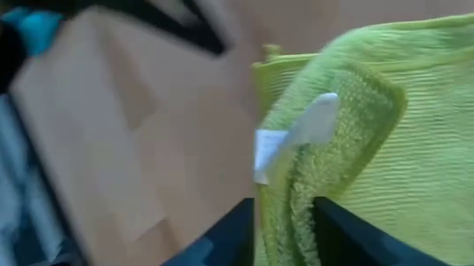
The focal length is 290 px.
Prompt: Am I, at my fingertips, closer than 5 cm to the white label at (318, 121)? (yes/no)
Response: yes

